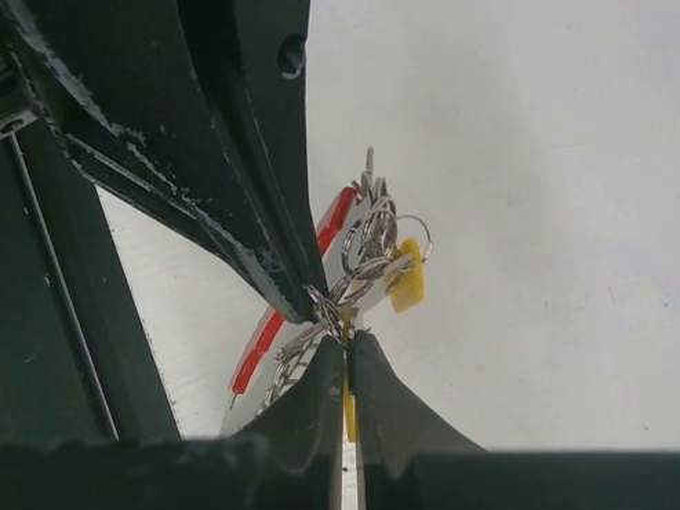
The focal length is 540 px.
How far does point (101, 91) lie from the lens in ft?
0.272

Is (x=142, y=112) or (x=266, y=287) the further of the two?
(x=266, y=287)

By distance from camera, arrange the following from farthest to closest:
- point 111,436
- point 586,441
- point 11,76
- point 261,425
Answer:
point 586,441
point 111,436
point 11,76
point 261,425

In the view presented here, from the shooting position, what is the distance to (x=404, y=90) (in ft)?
1.067

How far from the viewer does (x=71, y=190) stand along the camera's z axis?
0.301m

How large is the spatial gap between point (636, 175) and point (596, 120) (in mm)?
43

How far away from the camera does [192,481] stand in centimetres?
3.2

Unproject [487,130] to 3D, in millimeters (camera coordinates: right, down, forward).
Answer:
(90, -75, 328)

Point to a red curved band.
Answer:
(254, 352)

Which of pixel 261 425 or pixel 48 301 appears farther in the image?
pixel 48 301

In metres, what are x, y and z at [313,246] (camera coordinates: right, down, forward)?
(-0.007, -0.002, 0.144)

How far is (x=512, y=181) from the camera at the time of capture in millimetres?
325

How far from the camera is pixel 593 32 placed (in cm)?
34.4

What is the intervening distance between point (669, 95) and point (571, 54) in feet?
0.234

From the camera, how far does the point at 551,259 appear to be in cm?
32.2

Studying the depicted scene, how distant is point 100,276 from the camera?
0.297 m

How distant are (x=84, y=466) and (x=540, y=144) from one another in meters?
0.338

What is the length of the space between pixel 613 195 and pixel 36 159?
1.113 ft
